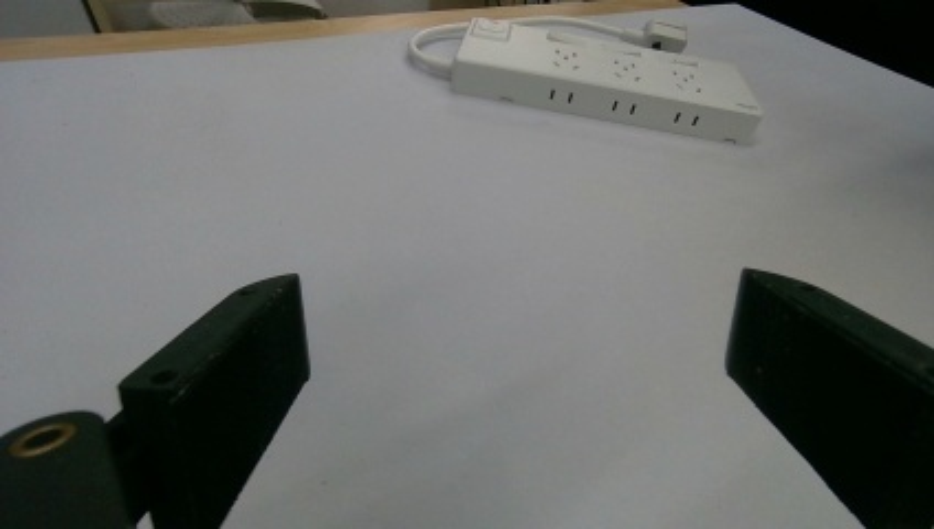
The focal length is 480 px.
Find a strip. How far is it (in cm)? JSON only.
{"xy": [615, 84], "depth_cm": 32.8}
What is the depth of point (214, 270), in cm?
20.5
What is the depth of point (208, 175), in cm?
24.9
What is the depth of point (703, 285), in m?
0.233
